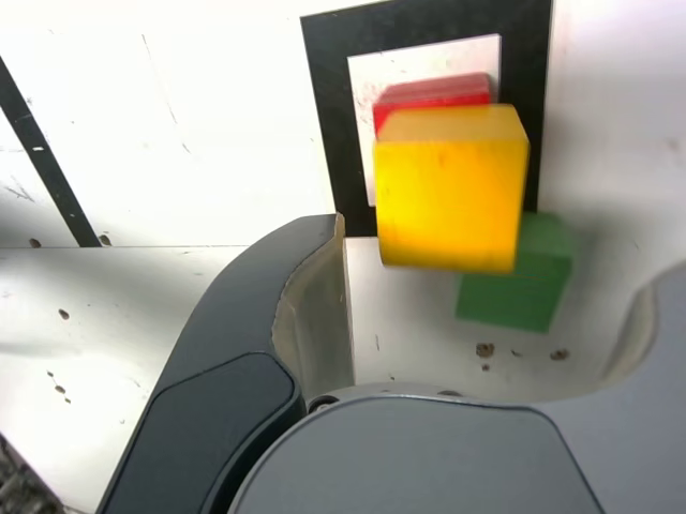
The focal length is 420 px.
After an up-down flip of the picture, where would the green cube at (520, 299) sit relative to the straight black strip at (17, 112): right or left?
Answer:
right
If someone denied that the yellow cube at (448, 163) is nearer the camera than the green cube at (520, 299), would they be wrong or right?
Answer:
wrong
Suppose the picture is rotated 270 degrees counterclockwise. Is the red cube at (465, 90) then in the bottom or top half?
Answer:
bottom
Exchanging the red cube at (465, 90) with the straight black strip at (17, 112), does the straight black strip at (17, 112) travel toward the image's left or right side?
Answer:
right
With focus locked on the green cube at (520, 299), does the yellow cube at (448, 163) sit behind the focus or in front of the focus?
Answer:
in front of the focus
